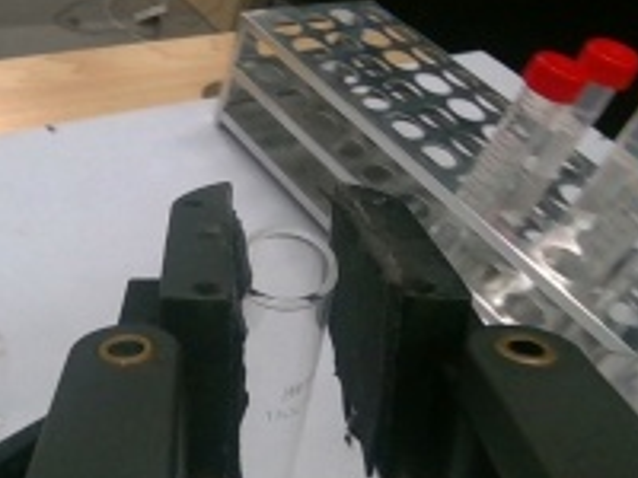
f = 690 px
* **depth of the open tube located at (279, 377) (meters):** 0.113
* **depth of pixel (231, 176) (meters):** 0.380
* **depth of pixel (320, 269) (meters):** 0.108
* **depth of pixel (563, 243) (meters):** 0.299
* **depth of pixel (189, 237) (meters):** 0.093
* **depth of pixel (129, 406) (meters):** 0.062
